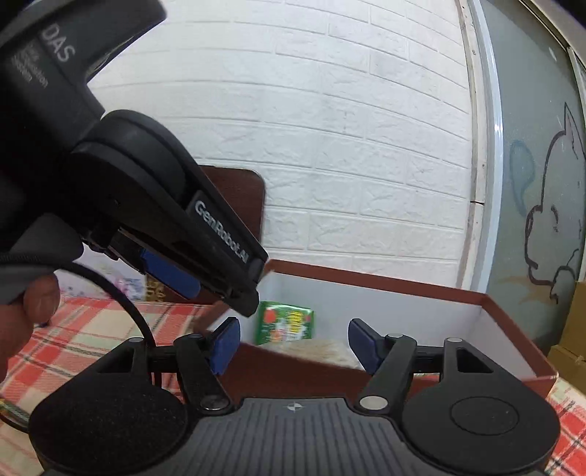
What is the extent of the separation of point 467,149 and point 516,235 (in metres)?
0.29

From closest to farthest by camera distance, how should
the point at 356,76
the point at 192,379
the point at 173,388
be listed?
the point at 192,379 < the point at 173,388 < the point at 356,76

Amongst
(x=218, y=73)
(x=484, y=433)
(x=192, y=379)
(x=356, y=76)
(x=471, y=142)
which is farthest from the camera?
(x=471, y=142)

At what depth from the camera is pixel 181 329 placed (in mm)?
345

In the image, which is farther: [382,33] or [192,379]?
[382,33]

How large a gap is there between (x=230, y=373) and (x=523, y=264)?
851mm

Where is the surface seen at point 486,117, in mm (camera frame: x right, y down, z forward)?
(477, -356, 493)

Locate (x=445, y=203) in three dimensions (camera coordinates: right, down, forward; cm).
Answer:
(33.4, -12.3, 53.6)

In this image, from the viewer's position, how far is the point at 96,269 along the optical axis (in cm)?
40.1

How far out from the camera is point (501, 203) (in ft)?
1.78

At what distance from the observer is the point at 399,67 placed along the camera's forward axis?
453 millimetres

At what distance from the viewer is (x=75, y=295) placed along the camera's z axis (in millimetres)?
399

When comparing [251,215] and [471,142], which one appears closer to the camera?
[251,215]

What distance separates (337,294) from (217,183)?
266mm

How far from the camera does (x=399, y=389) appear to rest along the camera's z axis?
62 millimetres

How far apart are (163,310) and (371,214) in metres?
0.41

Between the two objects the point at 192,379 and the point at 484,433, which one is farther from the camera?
the point at 192,379

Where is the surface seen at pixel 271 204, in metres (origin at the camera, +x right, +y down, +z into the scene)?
(-0.045, -0.095, 0.468)

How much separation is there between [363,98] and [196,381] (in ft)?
1.80

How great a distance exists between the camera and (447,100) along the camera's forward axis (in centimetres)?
48.8

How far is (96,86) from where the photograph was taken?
0.35 metres

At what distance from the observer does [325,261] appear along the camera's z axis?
510mm

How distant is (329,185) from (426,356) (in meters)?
0.43
